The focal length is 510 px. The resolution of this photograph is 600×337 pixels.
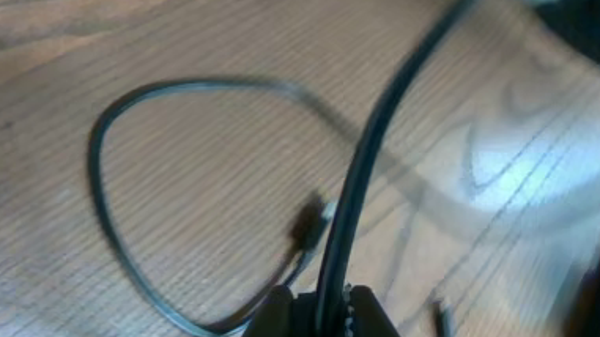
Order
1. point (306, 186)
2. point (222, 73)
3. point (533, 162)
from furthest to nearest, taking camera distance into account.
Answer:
1. point (533, 162)
2. point (306, 186)
3. point (222, 73)

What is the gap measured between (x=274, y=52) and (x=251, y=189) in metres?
0.08

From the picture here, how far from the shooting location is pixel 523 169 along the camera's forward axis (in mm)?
427

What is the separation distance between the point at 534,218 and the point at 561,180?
0.06 meters

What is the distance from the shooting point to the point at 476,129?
1.307ft

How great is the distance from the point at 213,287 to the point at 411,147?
0.17m

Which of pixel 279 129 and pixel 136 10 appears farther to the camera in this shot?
pixel 279 129

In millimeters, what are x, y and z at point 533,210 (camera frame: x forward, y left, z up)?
(425, -196, -35)

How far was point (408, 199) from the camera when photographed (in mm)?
342

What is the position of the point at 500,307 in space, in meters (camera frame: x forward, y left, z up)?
(0.378, -0.148, -0.103)

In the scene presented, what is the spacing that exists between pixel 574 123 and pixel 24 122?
47.5cm

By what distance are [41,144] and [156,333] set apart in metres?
0.10

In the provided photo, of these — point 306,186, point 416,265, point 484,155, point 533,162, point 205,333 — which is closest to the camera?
point 205,333

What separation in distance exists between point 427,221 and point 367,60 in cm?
11.7

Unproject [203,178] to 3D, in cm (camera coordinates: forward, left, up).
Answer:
(26.1, 4.8, -0.5)

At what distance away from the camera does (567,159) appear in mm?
472

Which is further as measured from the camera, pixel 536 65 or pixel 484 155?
pixel 536 65

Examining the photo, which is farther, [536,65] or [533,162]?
[536,65]

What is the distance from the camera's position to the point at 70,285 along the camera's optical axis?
0.721 ft

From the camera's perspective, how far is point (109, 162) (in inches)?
9.29

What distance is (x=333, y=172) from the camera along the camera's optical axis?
1.012 ft

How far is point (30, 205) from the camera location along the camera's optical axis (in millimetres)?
216

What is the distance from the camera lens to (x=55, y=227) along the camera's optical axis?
220mm
